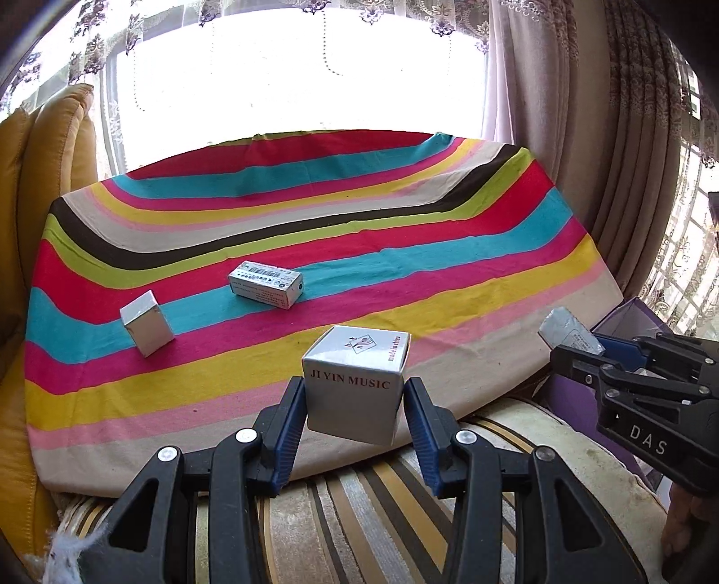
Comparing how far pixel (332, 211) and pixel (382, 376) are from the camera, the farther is pixel (332, 211).
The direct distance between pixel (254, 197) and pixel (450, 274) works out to 43.0 centimeters.
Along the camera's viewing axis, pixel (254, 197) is 52.1 centimeters out.
